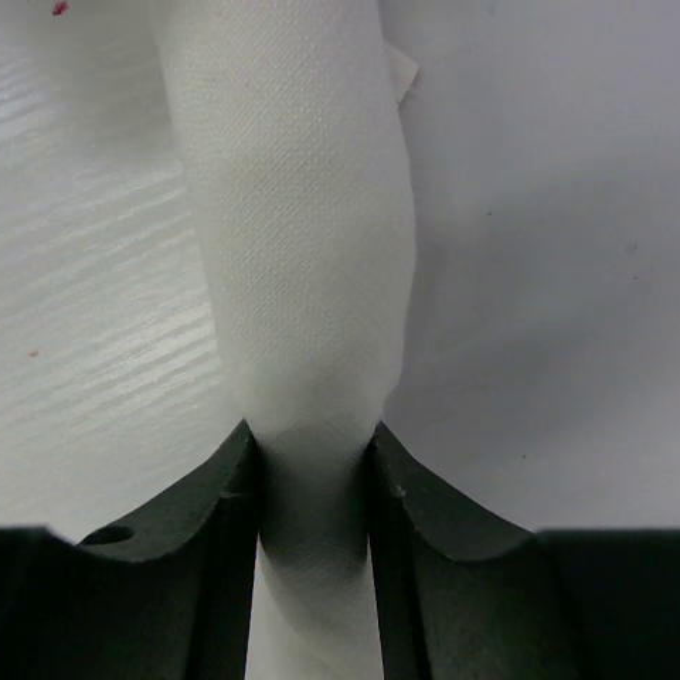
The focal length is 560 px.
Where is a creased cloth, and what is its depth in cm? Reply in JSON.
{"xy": [285, 121], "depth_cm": 10.1}
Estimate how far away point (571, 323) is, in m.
0.14
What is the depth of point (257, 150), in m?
0.10
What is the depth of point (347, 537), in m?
0.12
